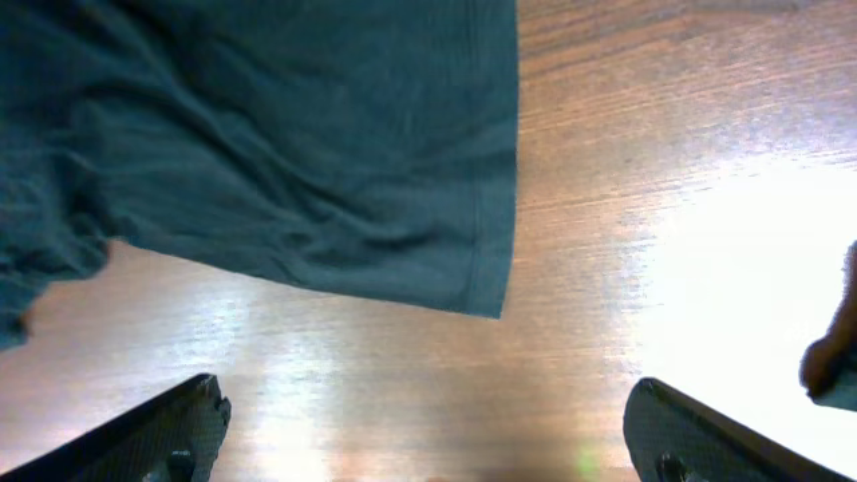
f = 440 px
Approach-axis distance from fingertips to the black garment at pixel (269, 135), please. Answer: ~8.0 inches
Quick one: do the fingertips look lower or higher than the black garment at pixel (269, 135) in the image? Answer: lower
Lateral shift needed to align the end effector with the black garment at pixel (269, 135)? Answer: left 3.9 inches
